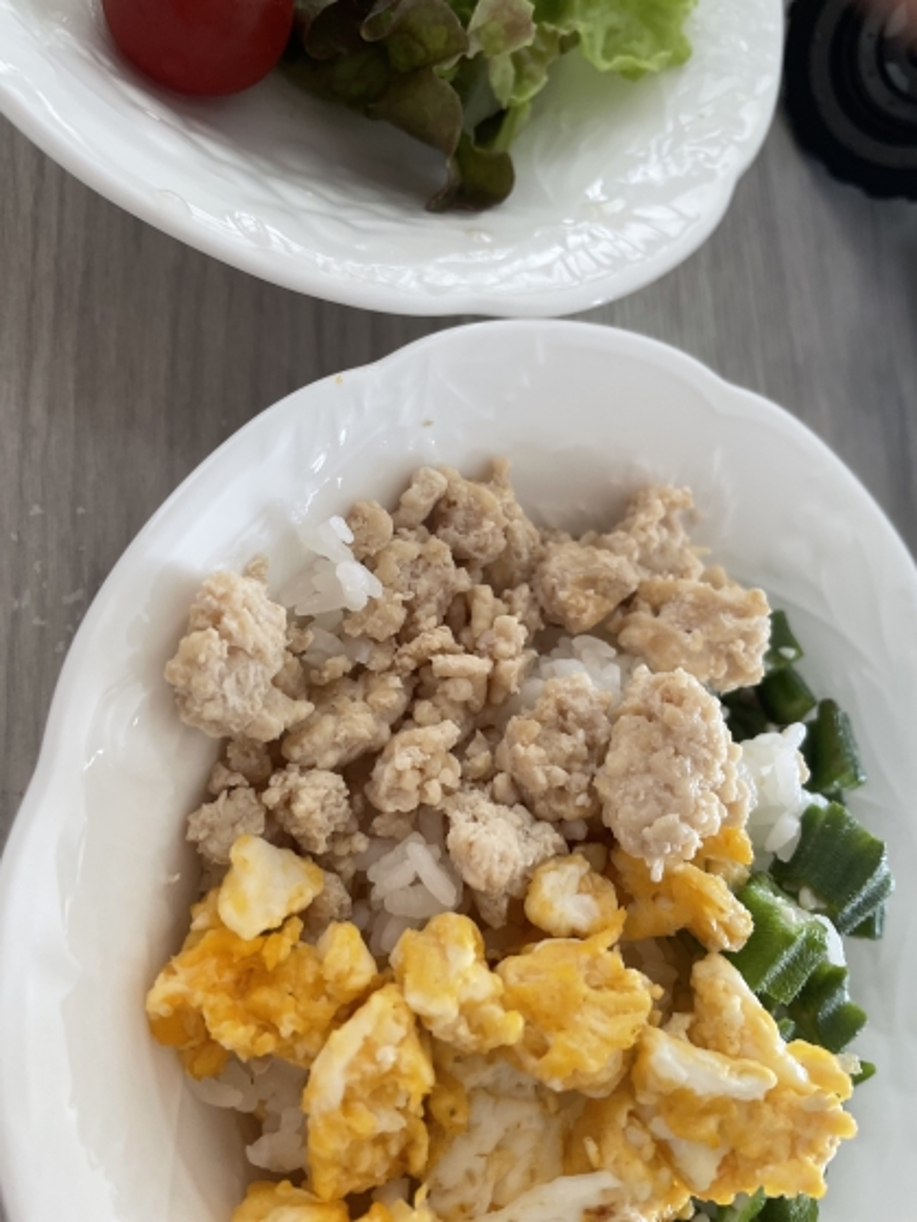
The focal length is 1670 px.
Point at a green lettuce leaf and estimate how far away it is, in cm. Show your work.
Location: (422, 110)
Endpoints: (387, 88), (459, 134)
Span in pixels = √((459 − 387)² + (134 − 88)²) = 85 px
Actual span ≈ 1.8 cm
Distance = focal length × actual span / span in pixels = 1670 × 1.8 / 85 = 35.4 cm
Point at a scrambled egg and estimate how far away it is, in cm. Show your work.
Location: (741, 1096)
Endpoints: (693, 974), (815, 1196)
Span in pixels = √((815 − 693)² + (1196 − 974)²) = 253 px
Actual span ≈ 4.3 cm
Distance = focal length × actual span / span in pixels = 1670 × 4.3 / 253 = 28.4 cm
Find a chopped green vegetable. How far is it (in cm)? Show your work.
Location: (837, 867)
Endpoints: (804, 815), (870, 917)
Span in pixels = √((870 − 804)² + (917 − 815)²) = 121 px
Actual span ≈ 2.4 cm
Distance = focal length × actual span / span in pixels = 1670 × 2.4 / 121 = 33.1 cm
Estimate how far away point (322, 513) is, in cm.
31.2
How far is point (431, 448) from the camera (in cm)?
32.2
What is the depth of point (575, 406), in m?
0.334
